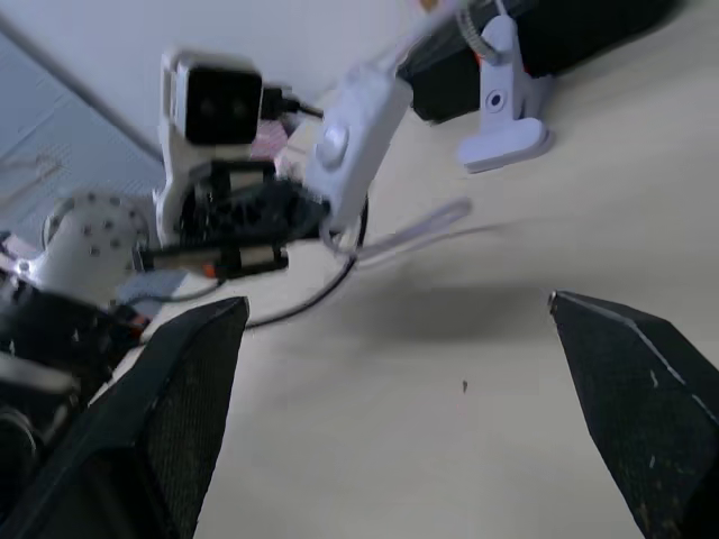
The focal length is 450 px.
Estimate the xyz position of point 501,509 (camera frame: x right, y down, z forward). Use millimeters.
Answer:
(59, 96, 175)

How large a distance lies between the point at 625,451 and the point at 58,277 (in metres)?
0.30

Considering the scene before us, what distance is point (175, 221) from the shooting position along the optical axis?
0.23 meters

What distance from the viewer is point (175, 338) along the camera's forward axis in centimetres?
7.4

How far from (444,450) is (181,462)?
17.0 cm

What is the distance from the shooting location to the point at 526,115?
33.0 centimetres

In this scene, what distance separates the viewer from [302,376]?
0.32 metres

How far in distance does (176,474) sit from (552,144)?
1.032 feet

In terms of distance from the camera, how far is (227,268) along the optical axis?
0.23m

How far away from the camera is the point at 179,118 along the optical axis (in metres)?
0.23

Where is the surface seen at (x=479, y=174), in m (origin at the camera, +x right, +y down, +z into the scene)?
(0.097, -0.073, 0.341)

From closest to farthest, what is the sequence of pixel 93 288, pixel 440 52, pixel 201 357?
1. pixel 201 357
2. pixel 93 288
3. pixel 440 52

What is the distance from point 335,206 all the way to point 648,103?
22.9 centimetres

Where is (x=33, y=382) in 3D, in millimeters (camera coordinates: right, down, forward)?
(-190, 67, 259)

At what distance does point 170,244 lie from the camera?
21.6 cm

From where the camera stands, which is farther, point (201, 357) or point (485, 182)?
point (485, 182)

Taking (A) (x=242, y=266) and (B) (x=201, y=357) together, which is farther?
(A) (x=242, y=266)

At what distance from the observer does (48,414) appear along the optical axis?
0.857ft

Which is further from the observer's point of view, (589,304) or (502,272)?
(502,272)

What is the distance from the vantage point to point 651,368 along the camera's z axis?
0.07 meters

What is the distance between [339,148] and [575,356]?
0.358 feet

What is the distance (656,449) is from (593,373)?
1.9cm

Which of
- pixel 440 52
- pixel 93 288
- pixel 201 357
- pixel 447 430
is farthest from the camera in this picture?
pixel 440 52
